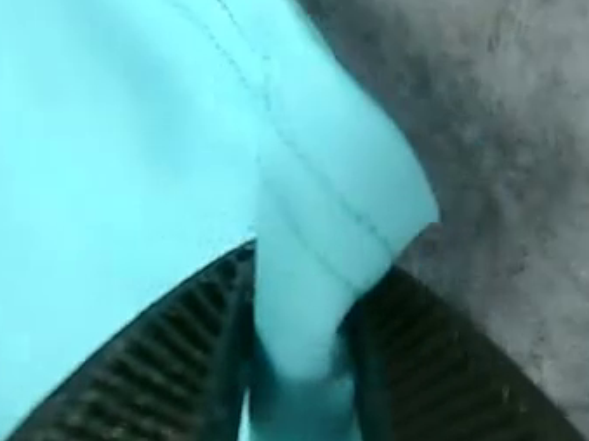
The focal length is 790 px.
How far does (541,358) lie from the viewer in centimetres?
15.9

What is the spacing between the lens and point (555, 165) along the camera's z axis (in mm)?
148

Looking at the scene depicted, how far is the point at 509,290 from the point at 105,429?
3.56 inches

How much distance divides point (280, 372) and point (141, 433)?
4.0 centimetres

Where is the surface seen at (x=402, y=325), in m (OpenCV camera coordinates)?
(0.016, 0.015, 0.115)

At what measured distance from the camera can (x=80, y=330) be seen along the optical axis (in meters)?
0.158

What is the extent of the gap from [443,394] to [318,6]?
0.266 feet

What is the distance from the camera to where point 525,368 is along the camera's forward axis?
160mm

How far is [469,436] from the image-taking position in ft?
0.304

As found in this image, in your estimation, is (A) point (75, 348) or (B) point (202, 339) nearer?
(B) point (202, 339)

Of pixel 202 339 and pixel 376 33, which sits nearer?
pixel 202 339

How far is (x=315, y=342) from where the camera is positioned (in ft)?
0.423

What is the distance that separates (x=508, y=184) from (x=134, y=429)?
8.8cm

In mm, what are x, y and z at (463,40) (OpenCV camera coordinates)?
(32, -34, 145)

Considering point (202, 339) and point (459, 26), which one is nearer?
point (202, 339)

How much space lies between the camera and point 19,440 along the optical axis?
0.301 ft

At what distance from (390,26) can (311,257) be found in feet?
0.162

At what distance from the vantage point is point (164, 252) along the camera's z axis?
0.489 feet

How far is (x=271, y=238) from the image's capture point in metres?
0.128

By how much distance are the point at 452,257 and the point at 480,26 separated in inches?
1.81

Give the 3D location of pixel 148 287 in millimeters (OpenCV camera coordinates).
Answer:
(-27, 12, 152)
